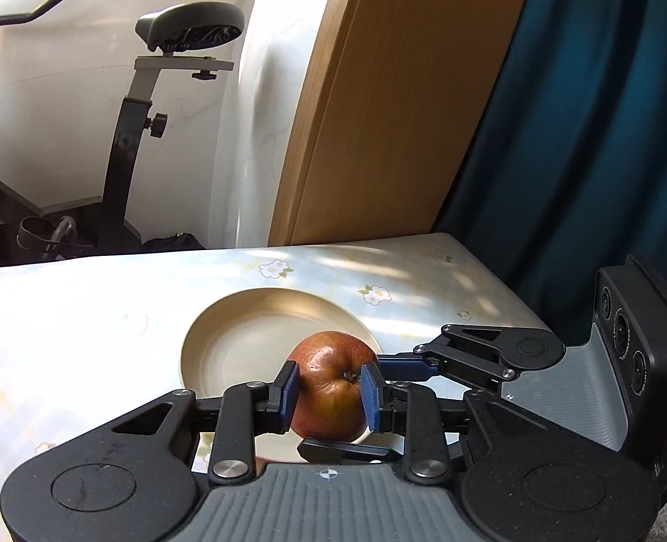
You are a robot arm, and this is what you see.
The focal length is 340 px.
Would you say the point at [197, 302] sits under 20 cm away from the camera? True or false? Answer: false
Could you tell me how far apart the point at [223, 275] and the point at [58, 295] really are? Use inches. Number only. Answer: 8.3
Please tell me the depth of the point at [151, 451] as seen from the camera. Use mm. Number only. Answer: 58
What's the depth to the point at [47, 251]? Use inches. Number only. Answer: 16.3
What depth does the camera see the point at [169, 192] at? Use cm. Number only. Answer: 95.0
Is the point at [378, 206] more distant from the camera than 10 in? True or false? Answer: true
